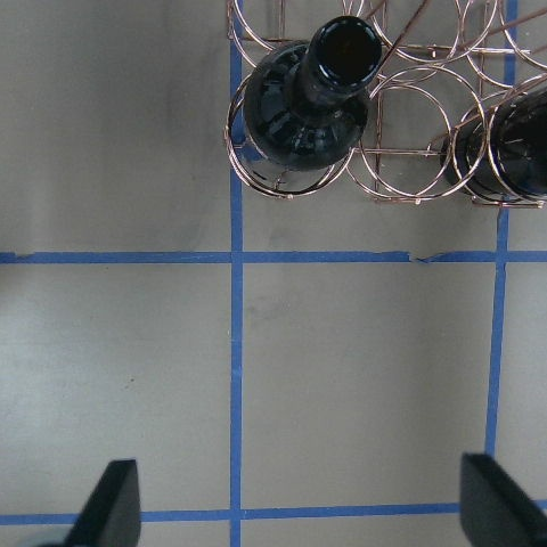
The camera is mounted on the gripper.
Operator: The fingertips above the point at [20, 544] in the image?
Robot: Yes.
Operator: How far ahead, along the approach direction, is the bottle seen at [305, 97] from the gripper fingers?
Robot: Around 10.2 cm to go.
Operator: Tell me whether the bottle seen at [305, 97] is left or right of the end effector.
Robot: For the bottle seen at [305, 97], it's right.
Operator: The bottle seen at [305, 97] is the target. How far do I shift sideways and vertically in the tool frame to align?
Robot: Move 1.1 cm to the right and 13.3 cm up.
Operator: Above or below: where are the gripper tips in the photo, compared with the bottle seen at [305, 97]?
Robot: The gripper tips appear below the bottle seen at [305, 97] in the photo.
